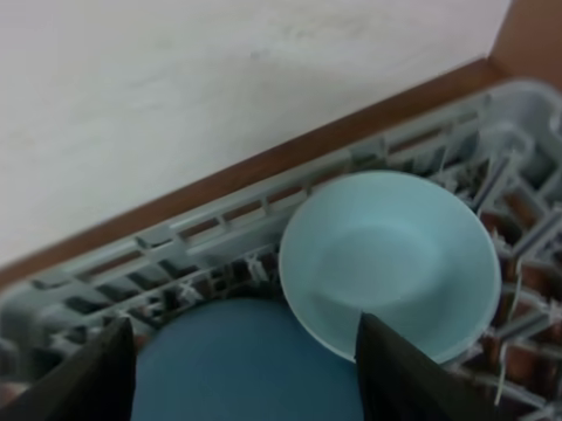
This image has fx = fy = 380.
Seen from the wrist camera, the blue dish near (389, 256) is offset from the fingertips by 10 centimeters right.
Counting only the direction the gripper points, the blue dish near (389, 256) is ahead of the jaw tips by 15 centimeters.
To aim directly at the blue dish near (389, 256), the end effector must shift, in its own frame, down.
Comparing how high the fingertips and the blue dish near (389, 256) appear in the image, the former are lower.
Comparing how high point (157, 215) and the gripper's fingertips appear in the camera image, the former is higher.
